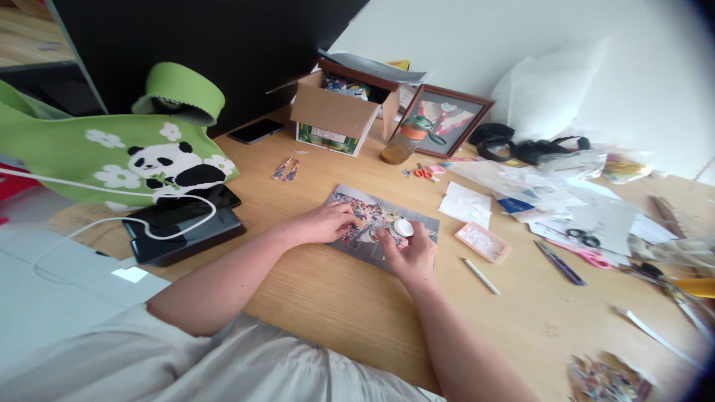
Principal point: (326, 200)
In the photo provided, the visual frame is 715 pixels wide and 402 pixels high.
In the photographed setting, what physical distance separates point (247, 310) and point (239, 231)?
15.3 centimetres

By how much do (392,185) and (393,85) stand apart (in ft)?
1.06

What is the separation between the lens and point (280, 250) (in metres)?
0.24

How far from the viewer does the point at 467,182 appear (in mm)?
525

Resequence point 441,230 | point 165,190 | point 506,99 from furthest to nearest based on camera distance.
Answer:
point 506,99 → point 441,230 → point 165,190

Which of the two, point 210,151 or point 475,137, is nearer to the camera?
point 210,151

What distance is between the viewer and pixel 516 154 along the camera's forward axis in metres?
0.68

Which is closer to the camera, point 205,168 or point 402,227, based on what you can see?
point 402,227

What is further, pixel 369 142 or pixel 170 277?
pixel 369 142

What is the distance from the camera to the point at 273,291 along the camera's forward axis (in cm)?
26.4

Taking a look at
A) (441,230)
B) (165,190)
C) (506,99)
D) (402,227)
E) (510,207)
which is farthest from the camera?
(506,99)

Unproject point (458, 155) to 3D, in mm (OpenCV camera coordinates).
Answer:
(484, -219, 640)

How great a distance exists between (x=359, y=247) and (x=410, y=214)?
0.563 ft

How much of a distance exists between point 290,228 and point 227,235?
0.14 meters

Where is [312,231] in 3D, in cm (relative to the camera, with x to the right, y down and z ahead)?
(-2.1, 6.1, 25.8)

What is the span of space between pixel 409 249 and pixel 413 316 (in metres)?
0.15

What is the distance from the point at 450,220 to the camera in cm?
41.5

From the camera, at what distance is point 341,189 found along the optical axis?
1.385ft

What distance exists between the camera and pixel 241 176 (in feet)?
1.32

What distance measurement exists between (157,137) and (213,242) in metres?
0.22

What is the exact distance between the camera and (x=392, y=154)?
50.8 cm

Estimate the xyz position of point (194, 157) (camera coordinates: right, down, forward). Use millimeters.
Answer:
(-237, -101, 313)

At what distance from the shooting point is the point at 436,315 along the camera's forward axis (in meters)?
0.22
